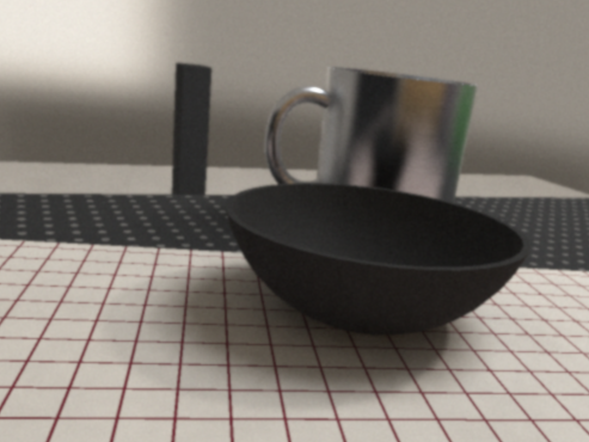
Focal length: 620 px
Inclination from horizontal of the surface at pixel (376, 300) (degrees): 62 degrees
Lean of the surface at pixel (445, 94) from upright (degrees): 1 degree
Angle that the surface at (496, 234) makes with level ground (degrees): 71 degrees
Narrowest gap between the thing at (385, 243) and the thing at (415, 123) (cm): 4.4 cm
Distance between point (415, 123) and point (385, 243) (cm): 8.4 cm
